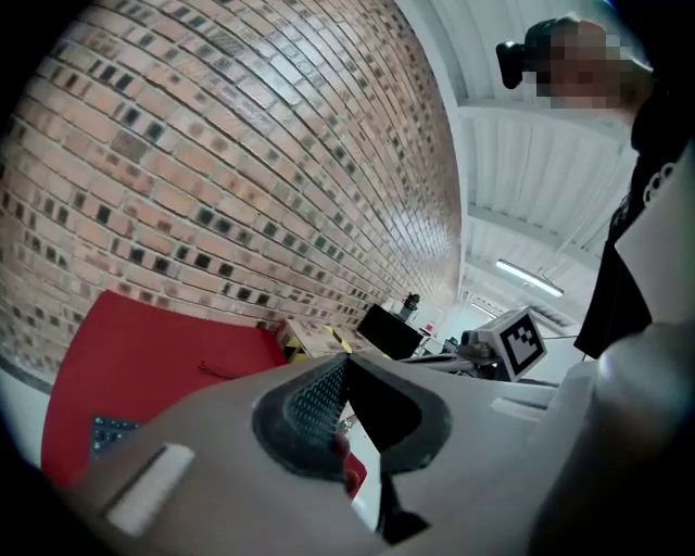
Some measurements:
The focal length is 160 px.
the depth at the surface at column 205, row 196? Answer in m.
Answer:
Roughly 0.332 metres.
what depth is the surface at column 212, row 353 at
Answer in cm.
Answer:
Roughly 35.8 centimetres.
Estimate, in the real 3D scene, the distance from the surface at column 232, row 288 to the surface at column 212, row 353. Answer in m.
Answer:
Roughly 0.219 metres.
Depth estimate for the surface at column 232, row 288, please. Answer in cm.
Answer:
Roughly 48.8 centimetres.
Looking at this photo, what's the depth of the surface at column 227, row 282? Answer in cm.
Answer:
Roughly 46.9 centimetres.
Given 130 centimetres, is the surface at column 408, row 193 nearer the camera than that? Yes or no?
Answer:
Yes.
